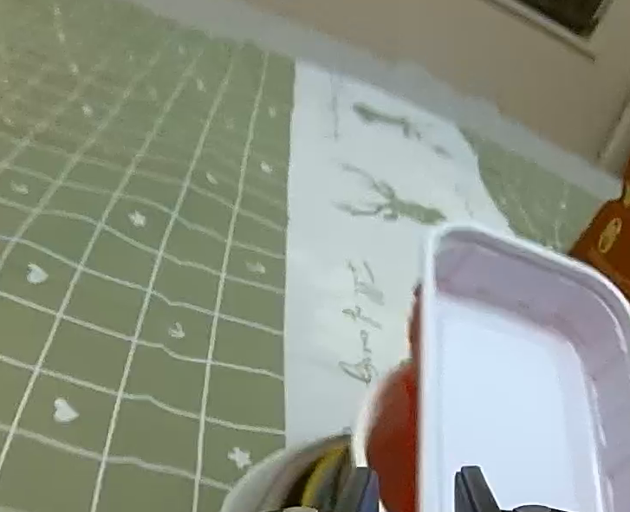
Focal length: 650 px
What distance is point (126, 232) from the camera at? Roughly is fine. 47 centimeters.
Determine whether point (123, 61) or point (1, 138) is closer to the camera. Point (1, 138).
distance point (132, 472) and point (1, 138)
Roughly is fine. 34 centimeters.
Guess how far point (177, 112) is from the lens. Roughly is fine. 70 centimeters.
Depth ordering question: point (353, 139) in front of point (585, 181) relative to the camera? (yes/no) Yes.
the depth at point (132, 472)? Roughly is fine. 30 centimeters.
Estimate how far point (123, 61) lies from point (126, 232) in the physical scene. Roughly is fine. 38 centimeters.
